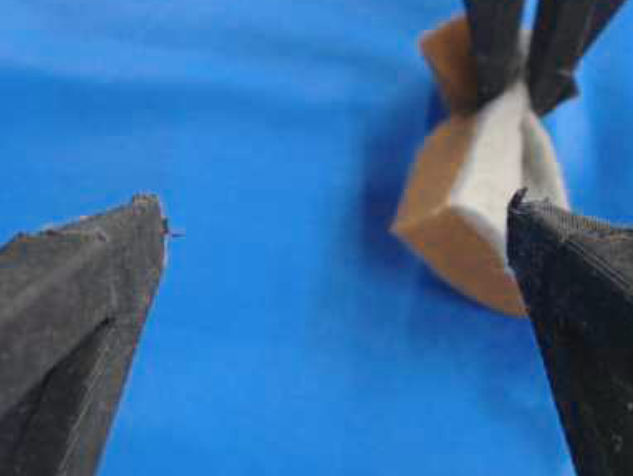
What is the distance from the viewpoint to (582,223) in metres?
0.14

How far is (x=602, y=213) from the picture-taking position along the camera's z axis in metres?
0.38

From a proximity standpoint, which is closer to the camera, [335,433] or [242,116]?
[335,433]

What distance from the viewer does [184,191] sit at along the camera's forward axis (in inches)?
14.50

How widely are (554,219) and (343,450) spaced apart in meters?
0.20

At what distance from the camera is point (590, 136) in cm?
39.2

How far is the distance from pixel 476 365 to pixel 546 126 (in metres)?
0.10

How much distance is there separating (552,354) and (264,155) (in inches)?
9.48

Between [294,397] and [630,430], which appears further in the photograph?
[294,397]

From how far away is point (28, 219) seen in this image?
1.177 feet

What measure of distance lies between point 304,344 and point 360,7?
0.476 ft

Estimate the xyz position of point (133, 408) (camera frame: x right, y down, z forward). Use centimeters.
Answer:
(-5.7, 5.3, 33.0)

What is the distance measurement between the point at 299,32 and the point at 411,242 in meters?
0.13

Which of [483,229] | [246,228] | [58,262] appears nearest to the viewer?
[58,262]

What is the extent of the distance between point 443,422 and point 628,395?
20.3cm

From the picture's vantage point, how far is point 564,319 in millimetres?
142

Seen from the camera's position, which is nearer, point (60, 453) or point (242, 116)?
point (60, 453)

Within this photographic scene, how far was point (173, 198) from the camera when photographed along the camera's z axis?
366mm

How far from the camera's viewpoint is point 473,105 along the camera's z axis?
33.4cm

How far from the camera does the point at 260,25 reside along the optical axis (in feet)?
1.33

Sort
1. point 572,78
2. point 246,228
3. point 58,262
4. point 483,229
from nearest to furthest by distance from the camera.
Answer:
1. point 58,262
2. point 483,229
3. point 572,78
4. point 246,228

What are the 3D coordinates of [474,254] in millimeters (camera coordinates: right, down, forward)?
(46, 5, 309)

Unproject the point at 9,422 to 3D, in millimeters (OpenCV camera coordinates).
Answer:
(-39, 23, 135)
